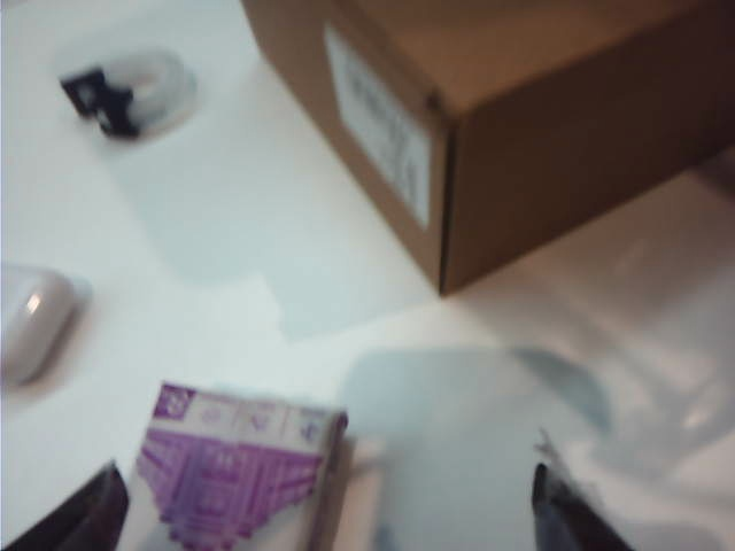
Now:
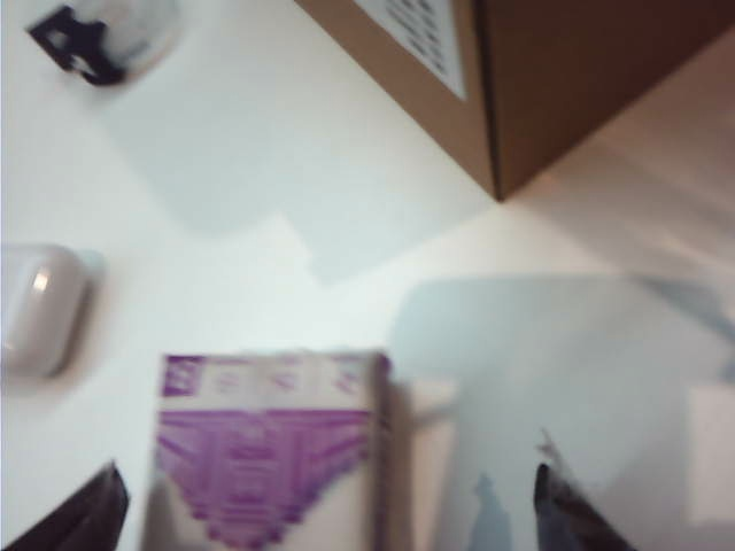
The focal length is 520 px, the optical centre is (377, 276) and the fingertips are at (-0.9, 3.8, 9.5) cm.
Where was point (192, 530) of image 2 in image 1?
[157, 530]
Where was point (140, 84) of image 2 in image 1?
[151, 144]
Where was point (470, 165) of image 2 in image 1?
[423, 266]
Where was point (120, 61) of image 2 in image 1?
[137, 123]
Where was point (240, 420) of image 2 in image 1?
[215, 447]
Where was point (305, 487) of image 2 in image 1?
[259, 510]
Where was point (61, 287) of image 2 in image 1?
[51, 308]
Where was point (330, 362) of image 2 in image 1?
[299, 413]
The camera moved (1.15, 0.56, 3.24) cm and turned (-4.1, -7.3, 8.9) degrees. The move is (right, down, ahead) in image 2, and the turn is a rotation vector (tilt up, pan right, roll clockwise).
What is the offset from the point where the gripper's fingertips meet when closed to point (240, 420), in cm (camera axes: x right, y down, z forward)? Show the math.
In image 1: (215, 447)
Lens distortion: small
With the camera's turn undone = (215, 447) rotated by (4.1, 7.3, -8.9) degrees = (312, 419)
Shift in x = 312 − 240 = 72 px
Pixels from centre = 312 − 377 = -65 px
Depth = (focal length × move right − pixels from centre × move ahead) ÷ shift = (520 × 1.15 − (-65) × 3.24) ÷ 72 = (598 − (-210.6)) ÷ 72 = 808.6 ÷ 72 = 11.2 cm
Right of the camera = (x − centre x) × depth ÷ focal length = (240 − 377) × 11.2 ÷ 520 = -3.0 cm
Down from the camera = (y − centre y) × depth ÷ focal length = (420 − 276) × 11.2 ÷ 520 = 3.1 cm
Offset = (right, down, depth) − fingertips = (-3.0, 3.1, 11.2) − (-0.9, 3.8, 9.5) = (-2.1, -0.7, 1.7) cm
If I closed now, would that point be between the fingertips? no
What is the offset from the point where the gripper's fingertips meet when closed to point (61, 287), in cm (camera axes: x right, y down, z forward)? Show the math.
In image 1: (51, 308)
Lens distortion: small
With the camera's turn undone = (51, 308) rotated by (4.1, 7.3, -8.9) degrees = (143, 312)
Shift in x = 143 − 61 = 82 px
Pixels from centre = 143 − 377 = -234 px
Depth = (focal length × move right − pixels from centre × move ahead) ÷ shift = (520 × 1.15 − (-234) × 3.24) ÷ 82 = (598 − (-758.16)) ÷ 82 = 1356.16 ÷ 82 = 16.5 cm
Right of the camera = (x − centre x) × depth ÷ focal length = (61 − 377) × 16.5 ÷ 520 = -10.0 cm
Down from the camera = (y − centre y) × depth ÷ focal length = (287 − 276) × 16.5 ÷ 520 = 0.3 cm
Offset = (right, down, depth) − fingertips = (-10.0, 0.3, 16.5) − (-0.9, 3.8, 9.5) = (-9.1, -3.5, 7.0) cm
If I closed now, would that point be between the fingertips? no
